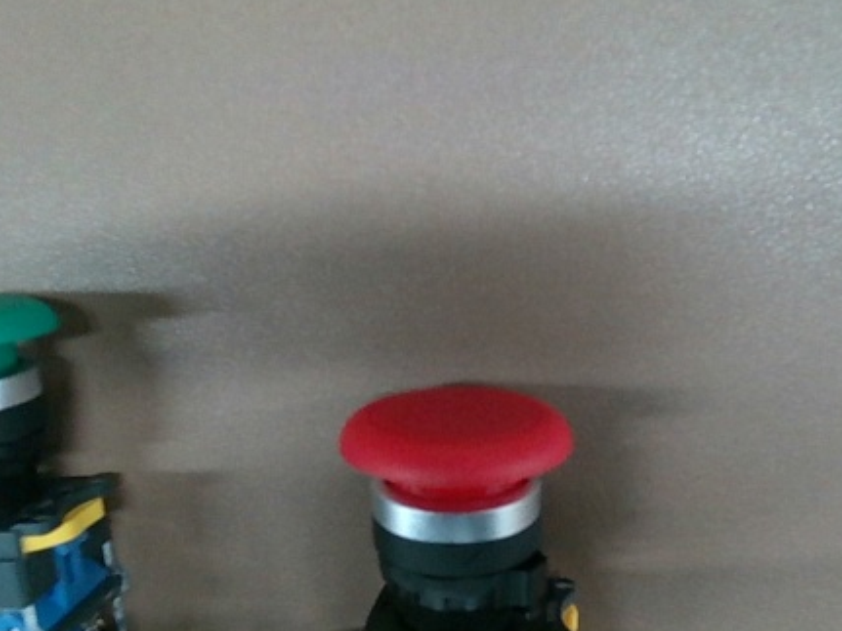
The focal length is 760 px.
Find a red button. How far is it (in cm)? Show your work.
Position in the image: (454, 448)
Edges: (340, 448), (571, 448)
Size in the image = 571 − 340 = 231 px
Physical size ≈ 3.9 cm
Depth = focal length × physical size / size in the image = 760 × 3.9 / 231 = 12.8 cm
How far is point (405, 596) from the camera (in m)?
0.134
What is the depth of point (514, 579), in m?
0.132
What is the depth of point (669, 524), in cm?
15.0
